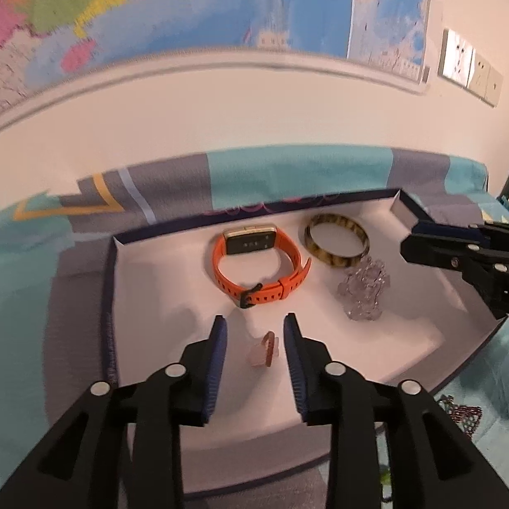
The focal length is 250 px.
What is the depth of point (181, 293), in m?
0.180
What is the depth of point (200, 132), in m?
0.234
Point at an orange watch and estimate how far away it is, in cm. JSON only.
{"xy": [252, 238], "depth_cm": 19.8}
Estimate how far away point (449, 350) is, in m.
0.149
